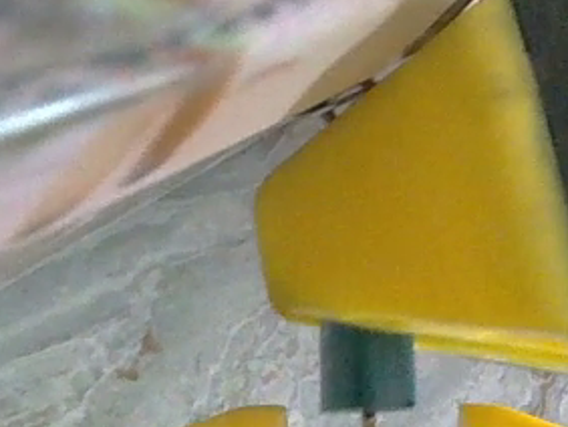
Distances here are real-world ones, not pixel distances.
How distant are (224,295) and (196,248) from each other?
0.012m

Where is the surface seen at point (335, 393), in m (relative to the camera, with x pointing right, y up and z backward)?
(0.007, -0.023, -0.104)

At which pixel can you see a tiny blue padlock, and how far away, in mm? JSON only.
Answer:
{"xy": [369, 371], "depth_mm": 101}

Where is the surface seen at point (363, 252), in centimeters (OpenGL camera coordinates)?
(0.9, -0.5, -9.3)

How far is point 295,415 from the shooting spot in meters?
0.177

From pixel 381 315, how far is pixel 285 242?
17 millimetres

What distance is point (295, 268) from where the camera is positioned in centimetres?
10.1

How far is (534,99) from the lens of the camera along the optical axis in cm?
8.1

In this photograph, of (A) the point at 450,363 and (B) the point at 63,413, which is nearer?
(B) the point at 63,413

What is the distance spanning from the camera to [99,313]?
15.5 cm

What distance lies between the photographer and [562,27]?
0.267 feet

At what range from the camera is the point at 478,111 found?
83mm

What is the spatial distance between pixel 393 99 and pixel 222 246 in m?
0.098

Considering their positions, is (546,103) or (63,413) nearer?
(546,103)

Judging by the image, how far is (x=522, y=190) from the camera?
0.262 feet

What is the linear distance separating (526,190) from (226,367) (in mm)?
103

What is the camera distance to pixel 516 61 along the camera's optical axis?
8.2cm

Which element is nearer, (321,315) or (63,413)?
(321,315)
